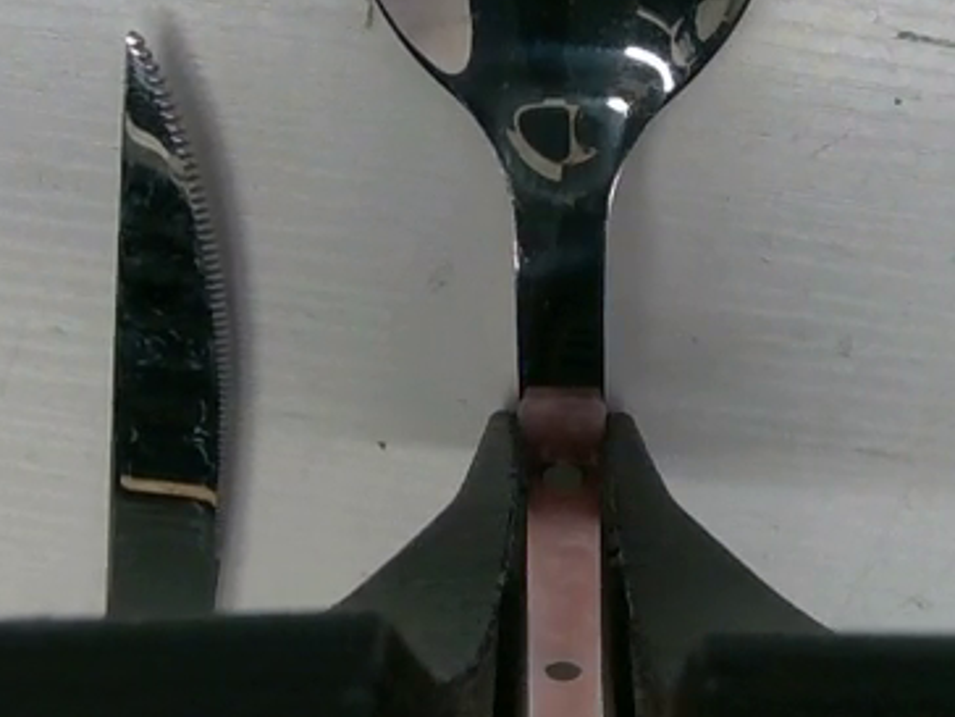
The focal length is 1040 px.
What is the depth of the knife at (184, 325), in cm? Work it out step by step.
True size ≈ 1.5 cm
Endpoints: (117, 324), (230, 327)
Apparent size = sqrt((230 - 117)^2 + (327 - 324)^2) = 113 px
Depth = focal length * true size / apparent size = 1040 * 1.5 / 113 = 13.8 cm
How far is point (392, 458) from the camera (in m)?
0.153
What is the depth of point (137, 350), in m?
0.140
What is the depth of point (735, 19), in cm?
10.8
